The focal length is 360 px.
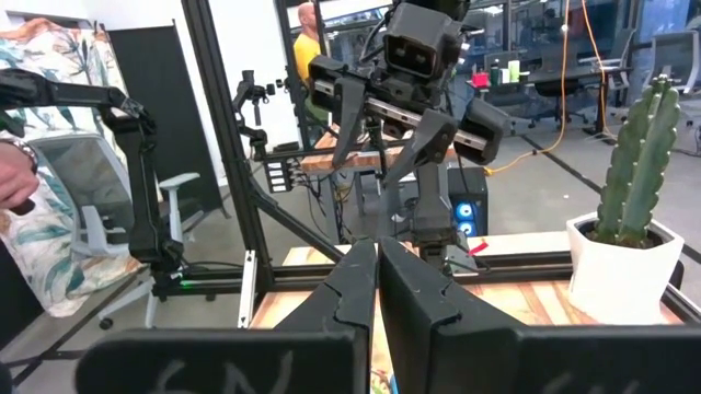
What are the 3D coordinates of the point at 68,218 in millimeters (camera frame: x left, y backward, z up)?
(1861, -2350, -167)

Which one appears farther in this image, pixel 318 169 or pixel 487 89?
pixel 487 89

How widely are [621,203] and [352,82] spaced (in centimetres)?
45.7

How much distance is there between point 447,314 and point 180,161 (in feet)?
11.322

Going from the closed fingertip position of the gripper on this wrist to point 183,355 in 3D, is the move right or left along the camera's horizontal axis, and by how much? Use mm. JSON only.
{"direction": "left", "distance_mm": 26}

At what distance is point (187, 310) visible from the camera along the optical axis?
2.151 m

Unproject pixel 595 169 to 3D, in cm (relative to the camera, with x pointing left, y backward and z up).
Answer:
(-227.6, -326.4, 22.3)

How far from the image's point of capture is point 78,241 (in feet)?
6.305

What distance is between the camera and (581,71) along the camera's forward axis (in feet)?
12.906

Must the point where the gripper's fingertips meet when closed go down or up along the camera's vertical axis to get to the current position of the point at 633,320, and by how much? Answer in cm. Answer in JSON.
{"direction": "down", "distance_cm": 17.7}

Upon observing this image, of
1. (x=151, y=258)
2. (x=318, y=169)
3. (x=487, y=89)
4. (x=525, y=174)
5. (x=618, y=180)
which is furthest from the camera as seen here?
(x=487, y=89)

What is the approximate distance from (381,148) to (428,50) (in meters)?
1.415

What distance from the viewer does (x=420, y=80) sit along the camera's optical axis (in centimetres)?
31.2

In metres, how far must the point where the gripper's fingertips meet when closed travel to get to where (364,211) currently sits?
2.804

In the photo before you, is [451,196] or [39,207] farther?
[39,207]

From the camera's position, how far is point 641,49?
420.6 cm

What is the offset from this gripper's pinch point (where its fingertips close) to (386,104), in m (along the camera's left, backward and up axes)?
(-0.024, -0.216, 0.099)

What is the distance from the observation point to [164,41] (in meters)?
2.888

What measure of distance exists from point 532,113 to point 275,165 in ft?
12.919

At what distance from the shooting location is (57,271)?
2.289 metres

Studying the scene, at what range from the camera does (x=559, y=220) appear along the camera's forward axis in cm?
250.1

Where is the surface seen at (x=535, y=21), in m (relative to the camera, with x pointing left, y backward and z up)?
(-2.196, -4.163, 2.024)

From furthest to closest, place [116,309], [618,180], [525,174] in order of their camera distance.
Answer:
[525,174] > [116,309] > [618,180]

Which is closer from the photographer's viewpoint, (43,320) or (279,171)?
(279,171)

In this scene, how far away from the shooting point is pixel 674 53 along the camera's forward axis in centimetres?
397.2

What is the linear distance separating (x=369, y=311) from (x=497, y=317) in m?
0.022

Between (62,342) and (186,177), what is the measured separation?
1.171m
